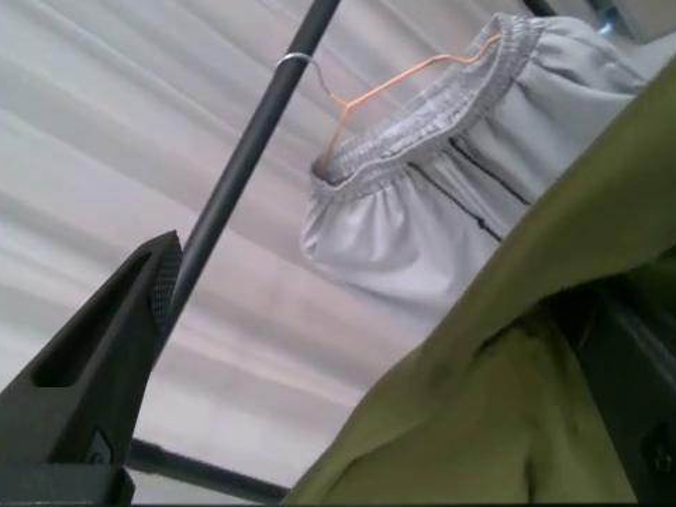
The surface at [347, 241] or the surface at [173, 192]: which one is nearer the camera?
the surface at [347, 241]
What's the depth to the surface at [330, 238]?
61.7 centimeters
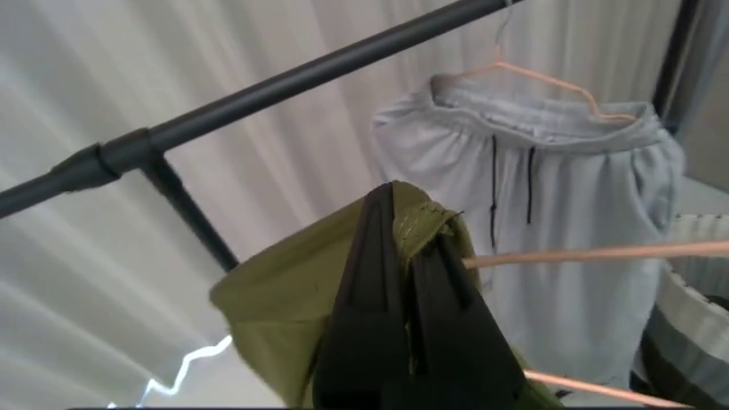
The surface at [343, 188] or the surface at [484, 124]: which one is nearer the camera?
the surface at [484, 124]
What's the depth to the surface at [284, 181]?
120.6 centimeters
